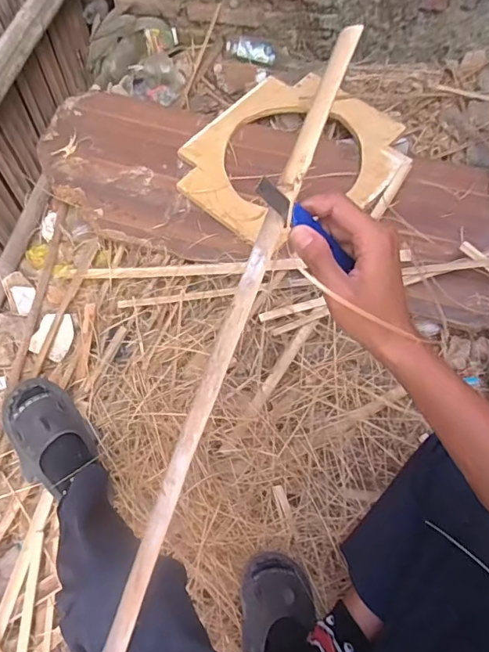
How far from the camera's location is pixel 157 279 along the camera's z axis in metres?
1.089

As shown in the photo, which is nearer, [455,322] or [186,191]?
[455,322]

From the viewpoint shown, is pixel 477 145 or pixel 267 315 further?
pixel 477 145

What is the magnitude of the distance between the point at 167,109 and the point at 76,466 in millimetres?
972

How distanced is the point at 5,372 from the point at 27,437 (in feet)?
0.779

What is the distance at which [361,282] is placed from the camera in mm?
396

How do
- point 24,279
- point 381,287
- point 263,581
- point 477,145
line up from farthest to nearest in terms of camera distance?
1. point 477,145
2. point 24,279
3. point 263,581
4. point 381,287

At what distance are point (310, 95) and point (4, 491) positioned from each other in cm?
115.7

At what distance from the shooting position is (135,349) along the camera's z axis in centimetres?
100.0

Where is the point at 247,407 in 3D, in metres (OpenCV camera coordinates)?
(0.006, 0.164, 0.934)

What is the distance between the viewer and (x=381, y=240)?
15.42 inches

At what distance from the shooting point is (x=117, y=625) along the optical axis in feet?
1.202

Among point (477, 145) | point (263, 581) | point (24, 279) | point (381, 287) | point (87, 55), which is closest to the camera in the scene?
point (381, 287)

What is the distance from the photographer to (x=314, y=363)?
0.990 m

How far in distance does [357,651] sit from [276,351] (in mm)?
564

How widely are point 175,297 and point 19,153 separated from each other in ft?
1.779

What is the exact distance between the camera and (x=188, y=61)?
1460mm

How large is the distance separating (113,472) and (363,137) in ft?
3.138

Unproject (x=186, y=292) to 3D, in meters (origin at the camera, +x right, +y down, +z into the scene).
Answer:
(-0.129, -0.069, 1.068)

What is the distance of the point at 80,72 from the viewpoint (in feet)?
4.659

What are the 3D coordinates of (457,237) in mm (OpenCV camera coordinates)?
(461, -184, 1111)

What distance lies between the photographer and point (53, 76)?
1.313 meters

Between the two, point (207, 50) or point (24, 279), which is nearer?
point (24, 279)
